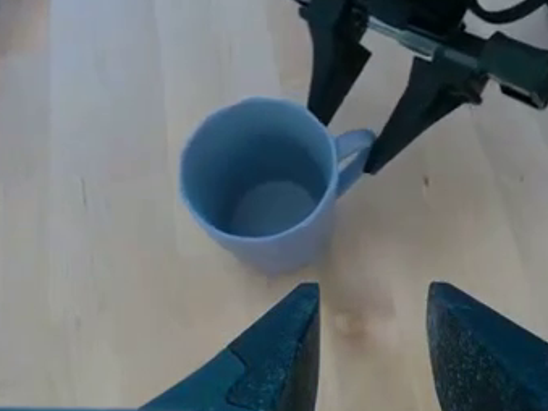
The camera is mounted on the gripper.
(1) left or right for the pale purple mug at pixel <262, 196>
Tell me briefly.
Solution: Left for the pale purple mug at pixel <262, 196>.
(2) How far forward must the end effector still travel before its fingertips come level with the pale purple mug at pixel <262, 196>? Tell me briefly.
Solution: About 26.0 centimetres, forward only.
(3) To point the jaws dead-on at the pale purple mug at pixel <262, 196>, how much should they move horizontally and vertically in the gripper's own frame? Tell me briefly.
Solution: It's 5.5 centimetres left and 6.3 centimetres down.
